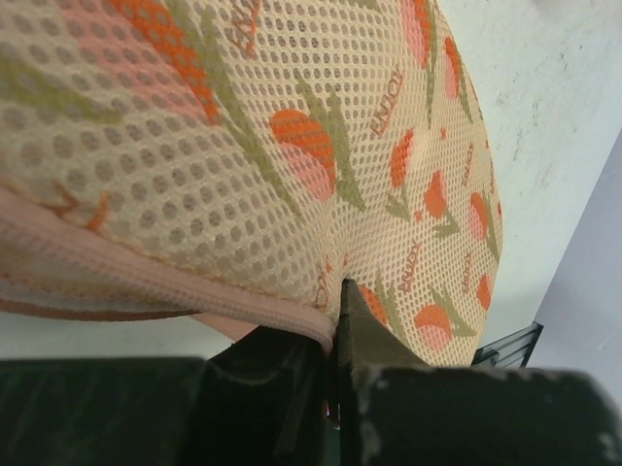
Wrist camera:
further back: the surface at <507, 437> or the surface at <209, 192>	The surface at <209, 192>
sensor-to-surface at <95, 189> distance	71 mm
the surface at <427, 278> z-depth	182 mm
closest between the surface at <533, 123> and the surface at <611, 316>	The surface at <533, 123>
distance the surface at <209, 192> to the surface at <95, 189>	20 mm
the surface at <535, 38> camera range	300 mm
